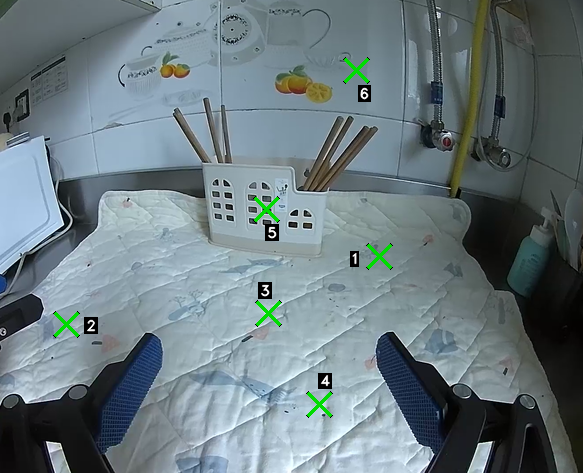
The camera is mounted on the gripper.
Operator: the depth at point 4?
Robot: The camera sees point 4 at a depth of 0.207 m.
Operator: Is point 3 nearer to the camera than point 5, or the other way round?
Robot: Checking point 5 against point 3, the one with less depth is point 3.
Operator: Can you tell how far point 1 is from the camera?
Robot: The estimated depth of point 1 from the camera is 0.442 m.
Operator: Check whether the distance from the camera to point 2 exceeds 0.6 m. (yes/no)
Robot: No
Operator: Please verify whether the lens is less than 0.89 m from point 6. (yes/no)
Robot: Yes
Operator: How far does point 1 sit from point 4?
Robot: Point 4 and point 1 are 0.289 m apart.
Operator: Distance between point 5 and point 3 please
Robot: Point 5 and point 3 sit about 0.162 m from each other.
